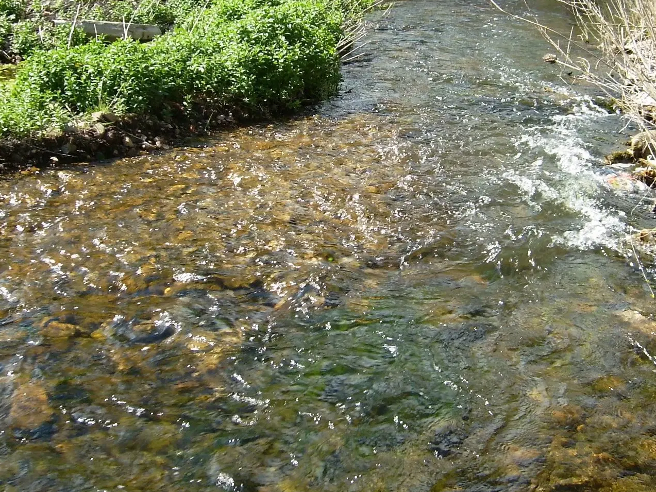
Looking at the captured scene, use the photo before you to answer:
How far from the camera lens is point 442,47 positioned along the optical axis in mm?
12466

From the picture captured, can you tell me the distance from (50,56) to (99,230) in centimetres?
304

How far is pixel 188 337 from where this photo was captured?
4.97 meters

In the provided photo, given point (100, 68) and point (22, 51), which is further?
point (22, 51)

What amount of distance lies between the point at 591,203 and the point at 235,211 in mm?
3391

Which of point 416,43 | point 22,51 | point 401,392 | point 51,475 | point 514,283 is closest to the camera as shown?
point 51,475

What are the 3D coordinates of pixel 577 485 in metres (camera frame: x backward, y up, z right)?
(-3.83, -1.22, 1.28)

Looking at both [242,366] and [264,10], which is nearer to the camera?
[242,366]

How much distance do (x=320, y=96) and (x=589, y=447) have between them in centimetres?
701

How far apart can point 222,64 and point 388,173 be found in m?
2.77

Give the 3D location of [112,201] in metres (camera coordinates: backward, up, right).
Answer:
(-6.87, 0.41, -1.98)

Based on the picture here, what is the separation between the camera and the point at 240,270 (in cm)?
581

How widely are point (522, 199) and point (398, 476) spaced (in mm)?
3910

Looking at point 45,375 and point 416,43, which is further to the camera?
point 416,43

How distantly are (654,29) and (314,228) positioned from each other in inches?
125

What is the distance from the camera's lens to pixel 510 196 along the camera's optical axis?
7175 millimetres

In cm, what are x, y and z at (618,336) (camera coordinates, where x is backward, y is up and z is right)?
(-507, -62, 199)

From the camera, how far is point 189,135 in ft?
28.4

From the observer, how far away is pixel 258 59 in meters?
9.21

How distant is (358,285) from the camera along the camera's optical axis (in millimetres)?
5670

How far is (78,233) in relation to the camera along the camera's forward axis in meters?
6.26

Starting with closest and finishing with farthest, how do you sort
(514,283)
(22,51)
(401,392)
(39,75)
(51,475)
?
(51,475) < (401,392) < (514,283) < (39,75) < (22,51)

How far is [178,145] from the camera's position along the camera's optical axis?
8.37 metres
